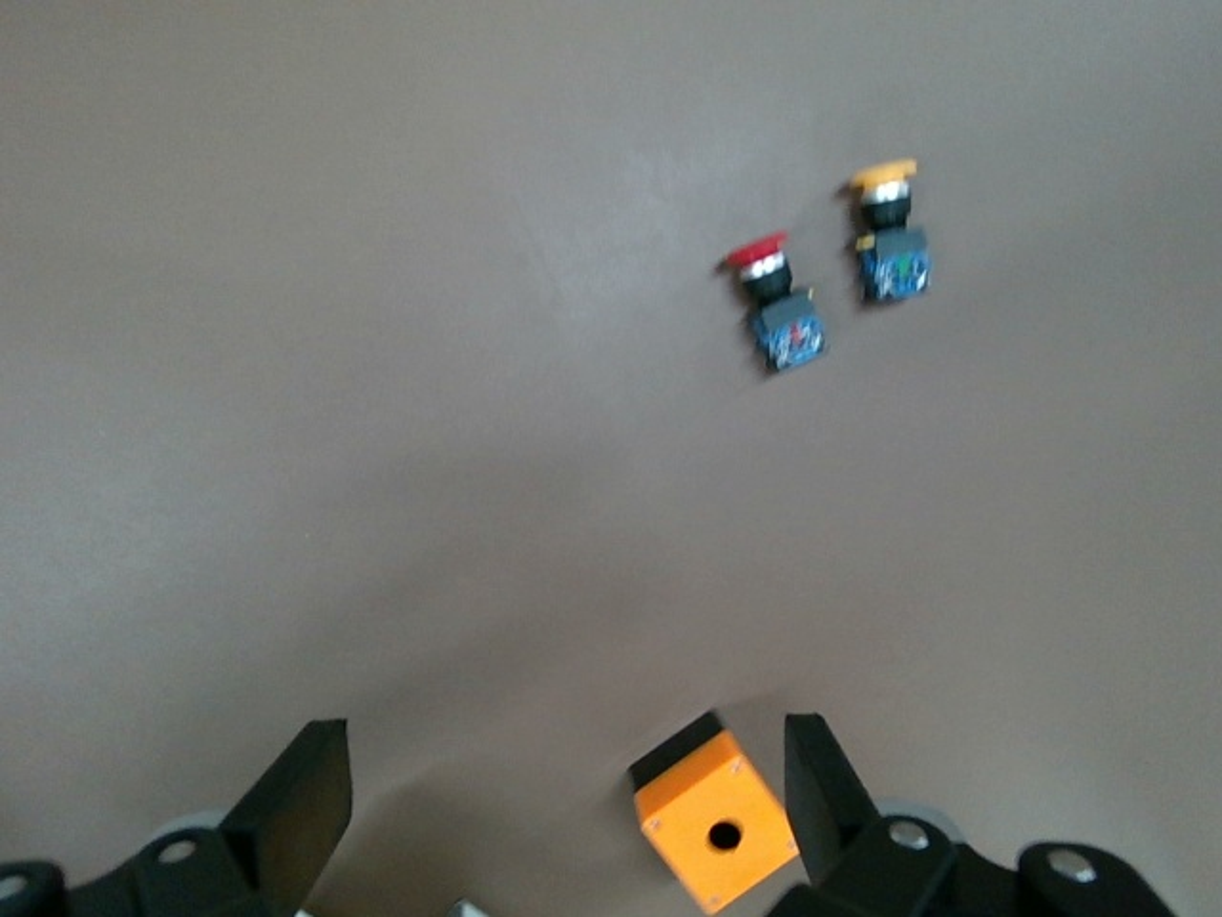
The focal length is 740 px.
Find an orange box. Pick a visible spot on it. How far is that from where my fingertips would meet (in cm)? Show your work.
Where the fingertips would meet: pixel (566, 730), depth ≈ 16.4 cm
Orange box: pixel (711, 812), depth ≈ 43.9 cm
Forward = object depth − fingertip depth = 43.9 − 16.4 = 27.5 cm
Right of the fingertips ≈ 6.8 cm
Down from the fingertips ≈ 15.0 cm
Distance = √(forward² + right² + down²) = √(27.5² + 6.8² + 15.0²) = 32.1 cm
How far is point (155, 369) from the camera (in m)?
0.427
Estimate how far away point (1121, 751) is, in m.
0.538
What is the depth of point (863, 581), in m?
0.497
